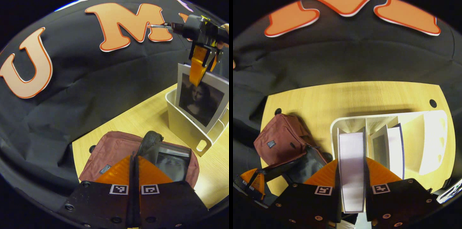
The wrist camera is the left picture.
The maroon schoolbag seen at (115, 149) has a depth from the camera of 36.2cm.
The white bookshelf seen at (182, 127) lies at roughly 30.4cm from the camera.
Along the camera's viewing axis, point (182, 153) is 26.2cm out.
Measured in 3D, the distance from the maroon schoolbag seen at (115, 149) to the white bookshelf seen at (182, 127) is 26.8cm.
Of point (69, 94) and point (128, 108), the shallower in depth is point (69, 94).
